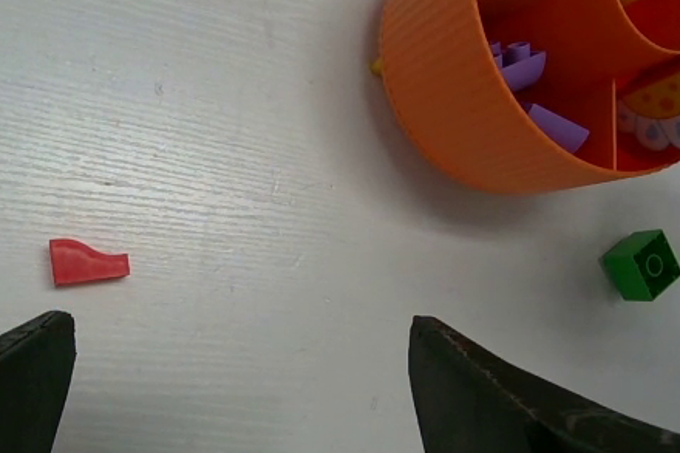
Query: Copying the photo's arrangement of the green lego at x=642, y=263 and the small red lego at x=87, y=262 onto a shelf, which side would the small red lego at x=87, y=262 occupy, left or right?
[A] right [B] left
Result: [B] left
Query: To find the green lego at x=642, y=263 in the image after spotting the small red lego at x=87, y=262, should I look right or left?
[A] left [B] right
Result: [B] right
